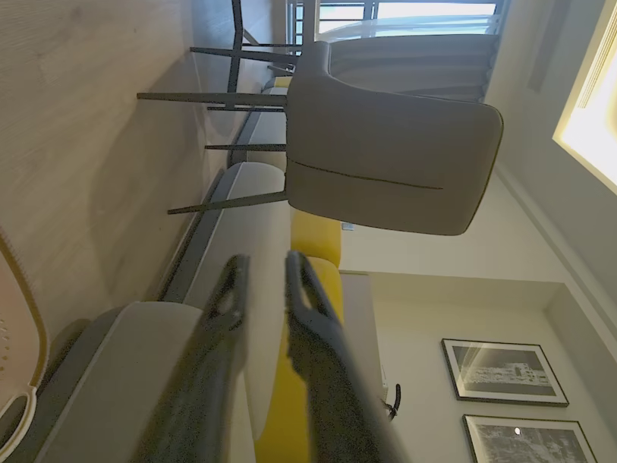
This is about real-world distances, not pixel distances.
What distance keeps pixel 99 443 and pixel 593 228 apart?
3.24 meters

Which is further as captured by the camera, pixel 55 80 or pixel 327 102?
pixel 327 102

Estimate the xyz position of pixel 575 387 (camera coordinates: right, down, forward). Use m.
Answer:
(1.701, 0.995, 2.482)

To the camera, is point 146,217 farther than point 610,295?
No

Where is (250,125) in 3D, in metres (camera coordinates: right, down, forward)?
(-0.342, -0.631, 2.144)

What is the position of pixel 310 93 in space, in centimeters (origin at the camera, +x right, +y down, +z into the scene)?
(0.3, -37.4, 98.7)

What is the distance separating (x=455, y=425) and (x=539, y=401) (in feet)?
1.89

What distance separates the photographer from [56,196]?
66.2 cm

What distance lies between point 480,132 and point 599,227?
7.967 ft

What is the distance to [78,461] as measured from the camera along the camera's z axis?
0.50 m

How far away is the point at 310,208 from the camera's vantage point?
1181 mm

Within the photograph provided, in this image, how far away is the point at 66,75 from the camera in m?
0.66

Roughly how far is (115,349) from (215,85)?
51.36 inches

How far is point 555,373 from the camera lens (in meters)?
2.54

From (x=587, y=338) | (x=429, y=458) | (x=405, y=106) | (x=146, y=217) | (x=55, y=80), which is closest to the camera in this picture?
(x=55, y=80)

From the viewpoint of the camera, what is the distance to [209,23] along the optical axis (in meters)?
1.48

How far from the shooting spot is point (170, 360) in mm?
644

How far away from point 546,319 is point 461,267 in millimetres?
740

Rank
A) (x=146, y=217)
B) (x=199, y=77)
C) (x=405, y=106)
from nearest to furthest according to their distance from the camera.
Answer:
1. (x=405, y=106)
2. (x=146, y=217)
3. (x=199, y=77)

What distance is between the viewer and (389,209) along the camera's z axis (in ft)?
3.51

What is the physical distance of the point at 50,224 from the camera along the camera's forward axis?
65.1 cm

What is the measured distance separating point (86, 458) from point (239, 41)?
162.1cm

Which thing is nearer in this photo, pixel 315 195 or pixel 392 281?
pixel 315 195
